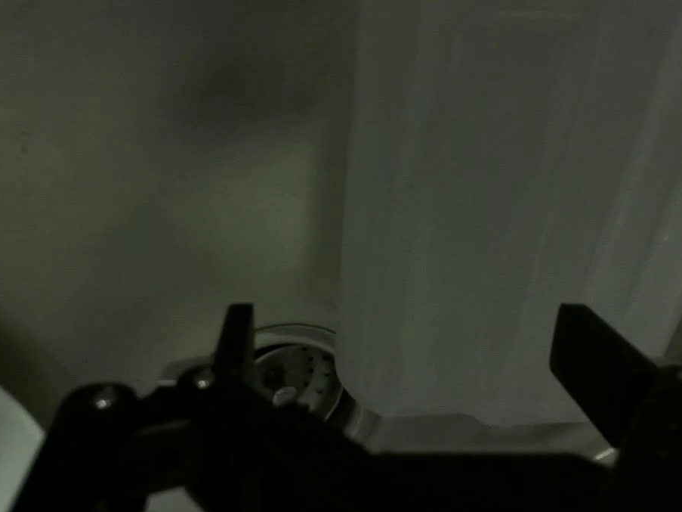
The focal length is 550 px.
Tell me the distance between the drain near x=306, y=378 and the spot at x=103, y=209. Answer in millimeters. Answer in a sentence.
The actual distance between the drain near x=306, y=378 and the spot at x=103, y=209 is close to 143 mm.
Which of the spot at x=489, y=20 or the drain near x=306, y=378 is the shorter distance from the camera? Answer in a sentence.
Of the drain near x=306, y=378 and the spot at x=489, y=20, the one nearer the lens is the spot at x=489, y=20.
What depth would a depth sensor at the camera report for the spot at x=293, y=255, in millimeters? Answer in a sentence.
The camera's distance to the spot at x=293, y=255 comes out to 278 mm.
